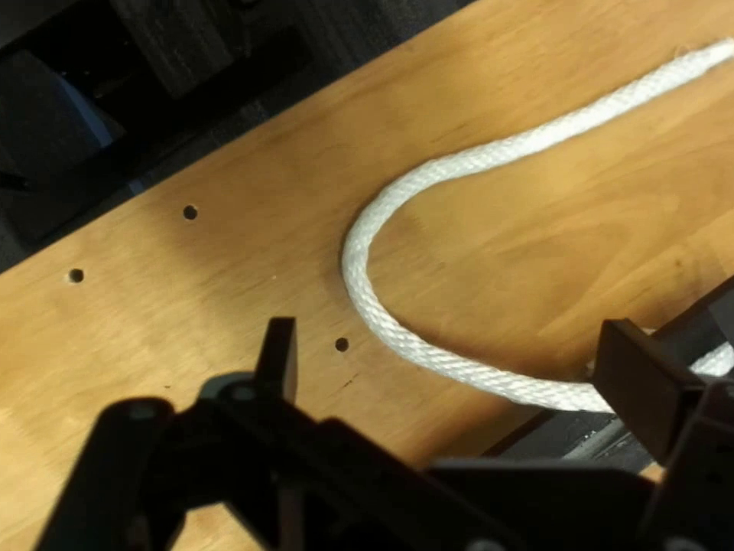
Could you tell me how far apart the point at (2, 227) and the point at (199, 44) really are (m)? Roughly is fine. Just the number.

0.51

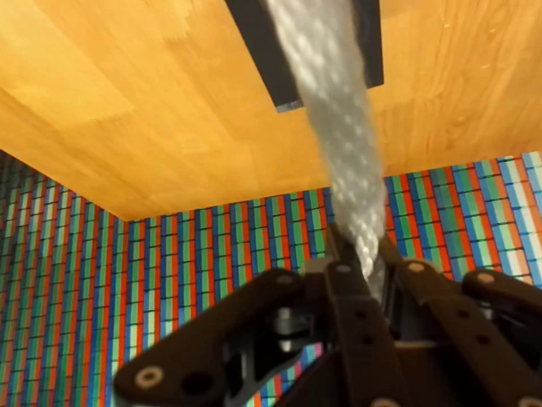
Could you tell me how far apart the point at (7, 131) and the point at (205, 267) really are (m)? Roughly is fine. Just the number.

0.52

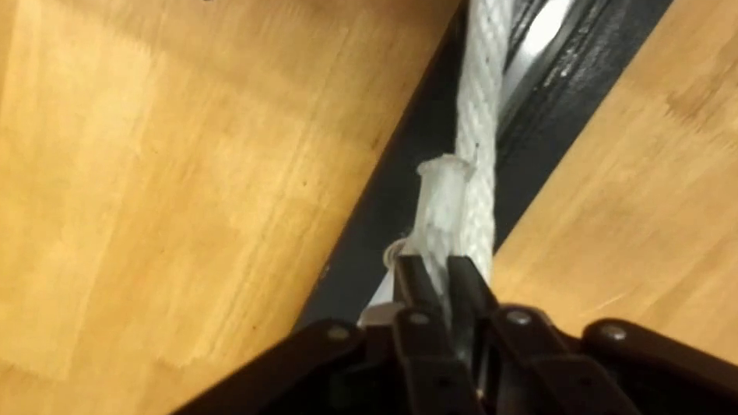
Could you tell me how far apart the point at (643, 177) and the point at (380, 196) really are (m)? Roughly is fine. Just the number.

0.15

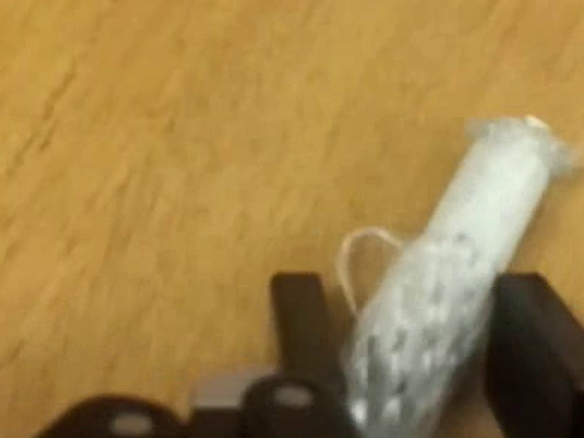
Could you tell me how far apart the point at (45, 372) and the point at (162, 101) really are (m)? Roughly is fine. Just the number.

0.05

